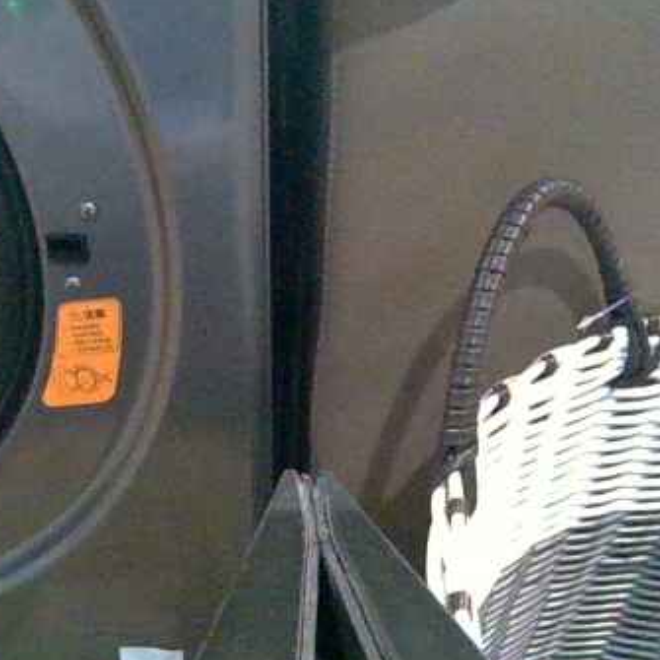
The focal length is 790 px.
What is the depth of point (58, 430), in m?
0.395
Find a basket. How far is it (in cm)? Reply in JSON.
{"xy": [641, 540], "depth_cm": 41.5}
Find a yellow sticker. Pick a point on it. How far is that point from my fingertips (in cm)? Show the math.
Where the fingertips would meet: pixel (284, 491), depth ≈ 10.0 cm
Yellow sticker: pixel (89, 326), depth ≈ 36.1 cm
Ahead = object depth − fingertip depth = 36.1 − 10.0 = 26.1 cm
Right of the fingertips ≈ -6.9 cm
Down from the fingertips ≈ -1.7 cm
Straight-line distance = √(ahead² + right² + down²) = √(26.1² + (-6.9)² + (-1.7)²) = 27.1 cm
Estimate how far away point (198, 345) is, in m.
0.361
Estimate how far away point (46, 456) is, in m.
0.405
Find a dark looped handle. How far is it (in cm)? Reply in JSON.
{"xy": [562, 196], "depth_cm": 28.7}
